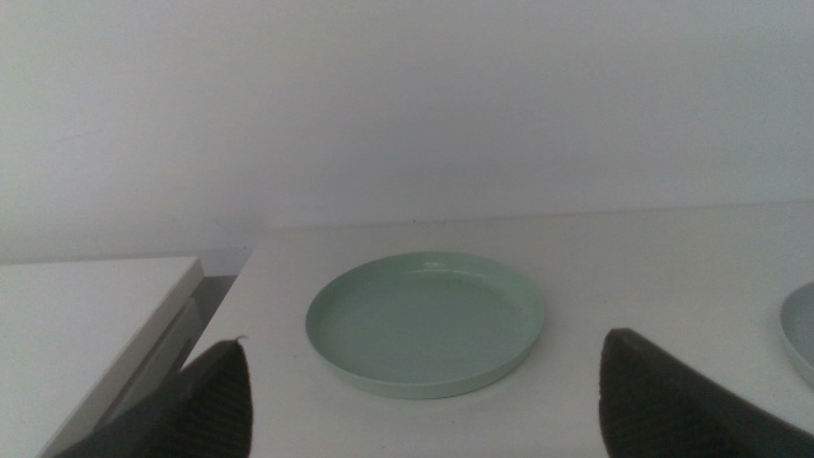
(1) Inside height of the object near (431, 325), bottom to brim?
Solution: About 0.015 metres.
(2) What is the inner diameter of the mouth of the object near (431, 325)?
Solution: About 0.177 metres.
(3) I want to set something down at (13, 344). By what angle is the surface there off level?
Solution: About 0 deg.
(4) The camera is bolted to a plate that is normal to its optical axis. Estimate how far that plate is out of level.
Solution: About 66 deg.
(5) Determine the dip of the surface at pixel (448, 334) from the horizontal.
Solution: About 1 deg.
